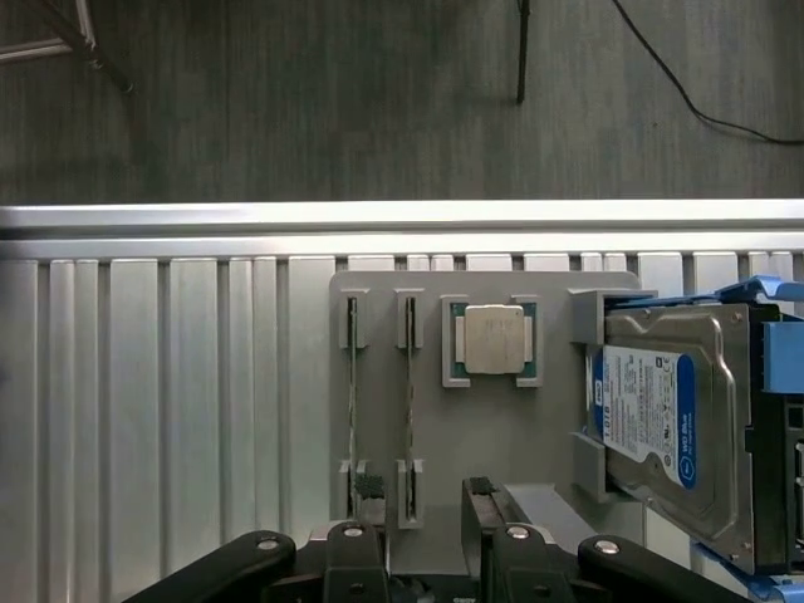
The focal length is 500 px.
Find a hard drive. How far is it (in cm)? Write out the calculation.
Position in the image: (685, 420)
Opposite edges: (678, 307), (698, 540)
Span in pixels = sqrt((698 - 678)^2 + (540 - 307)^2) = 234 px
True span: about 10.0 cm
Depth = focal length * true span / span in pixels = 500 * 10.0 / 234 = 21.4 cm
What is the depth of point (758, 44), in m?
1.24
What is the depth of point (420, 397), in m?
0.32
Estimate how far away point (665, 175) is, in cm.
121.5
